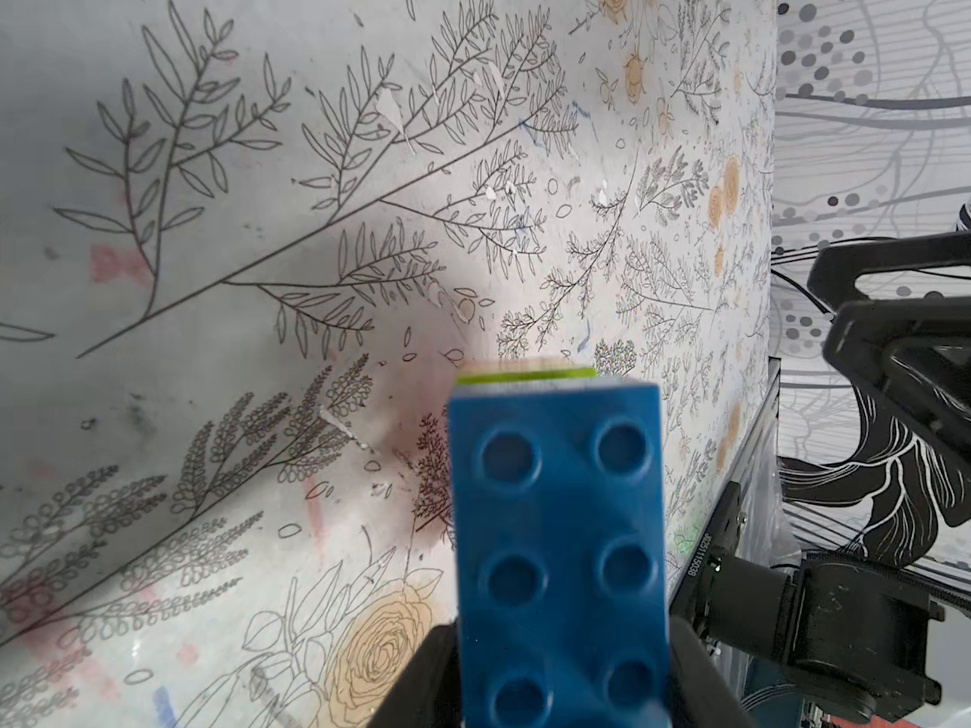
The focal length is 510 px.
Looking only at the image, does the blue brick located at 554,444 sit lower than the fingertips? No.
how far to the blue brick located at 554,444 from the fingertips It measures 43 mm.
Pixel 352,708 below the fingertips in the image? Yes.
